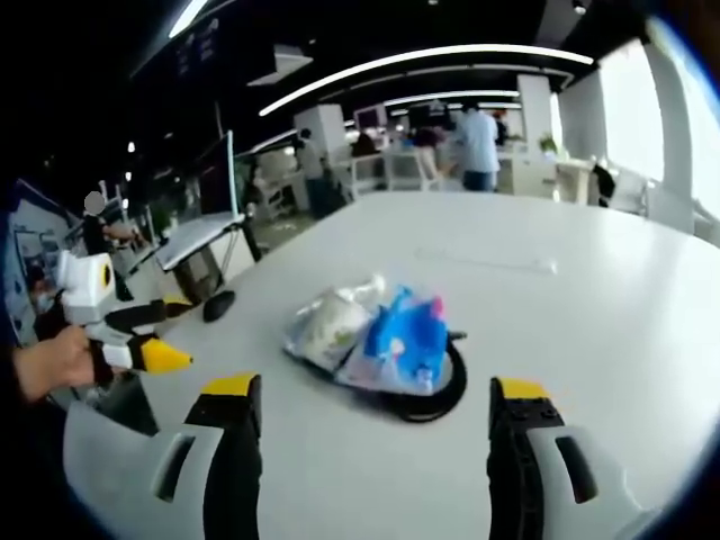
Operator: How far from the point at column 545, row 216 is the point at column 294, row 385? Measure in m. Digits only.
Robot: 0.797
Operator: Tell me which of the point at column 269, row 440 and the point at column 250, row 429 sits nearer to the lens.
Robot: point at column 250, row 429
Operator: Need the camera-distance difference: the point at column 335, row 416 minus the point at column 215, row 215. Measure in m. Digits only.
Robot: -0.394
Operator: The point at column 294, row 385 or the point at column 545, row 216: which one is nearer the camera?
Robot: point at column 294, row 385
